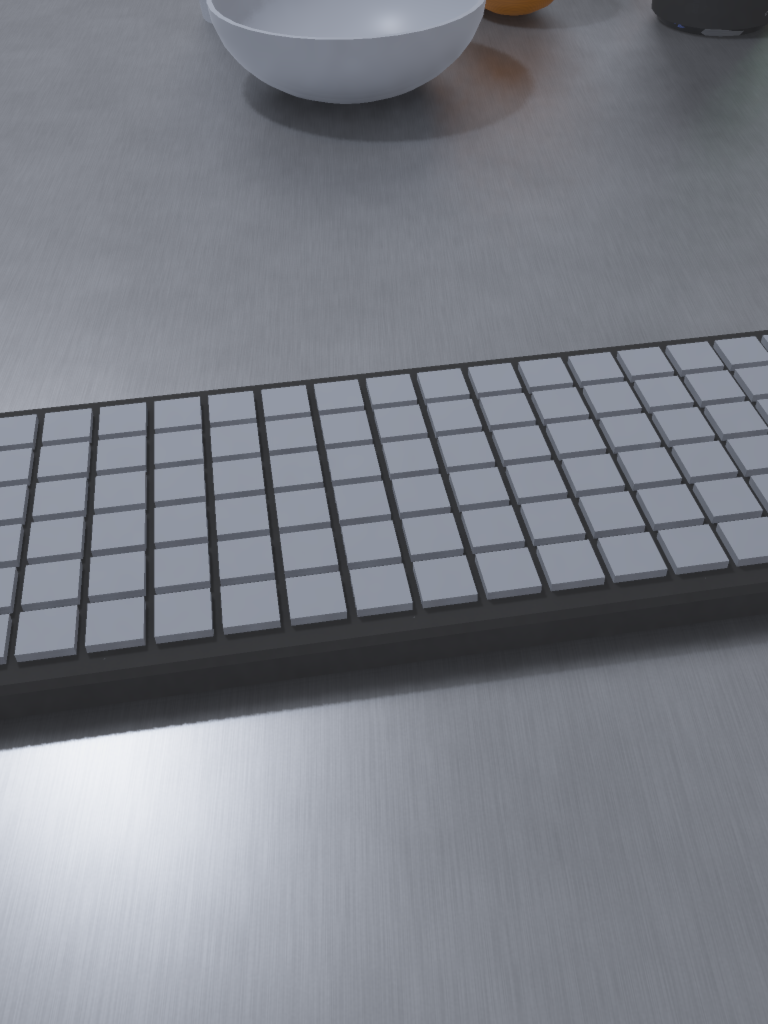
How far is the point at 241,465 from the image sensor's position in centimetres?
34.4

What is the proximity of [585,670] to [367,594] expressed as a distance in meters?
0.066

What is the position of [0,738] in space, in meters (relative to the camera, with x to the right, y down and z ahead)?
(-0.105, 0.062, 0.287)

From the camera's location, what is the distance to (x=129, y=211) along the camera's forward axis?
1.693 ft

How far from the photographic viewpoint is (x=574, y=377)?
1.256 ft

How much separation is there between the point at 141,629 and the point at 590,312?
0.244 m

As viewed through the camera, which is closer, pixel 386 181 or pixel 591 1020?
pixel 591 1020

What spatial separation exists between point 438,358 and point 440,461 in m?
0.082

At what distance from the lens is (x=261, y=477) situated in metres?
0.340

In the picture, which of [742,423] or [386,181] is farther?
[386,181]

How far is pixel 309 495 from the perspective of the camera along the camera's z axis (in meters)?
0.333

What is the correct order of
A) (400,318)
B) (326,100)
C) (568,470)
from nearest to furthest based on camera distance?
(568,470)
(400,318)
(326,100)

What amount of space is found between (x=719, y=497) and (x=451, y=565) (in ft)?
0.296

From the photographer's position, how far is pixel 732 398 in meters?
0.368

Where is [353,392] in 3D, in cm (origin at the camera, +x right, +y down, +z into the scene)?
(-1.1, -4.3, 37.3)

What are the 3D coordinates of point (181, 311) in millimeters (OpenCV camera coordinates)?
(-87, -86, 447)

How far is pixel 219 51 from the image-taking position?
0.680 meters

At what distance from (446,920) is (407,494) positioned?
13.4 cm

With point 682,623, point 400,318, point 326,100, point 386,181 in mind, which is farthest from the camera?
point 326,100

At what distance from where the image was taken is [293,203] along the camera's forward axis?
51.9 cm

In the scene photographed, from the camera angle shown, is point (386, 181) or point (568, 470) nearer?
point (568, 470)

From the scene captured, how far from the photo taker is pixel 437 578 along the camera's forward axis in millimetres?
305

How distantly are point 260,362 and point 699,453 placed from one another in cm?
17.5
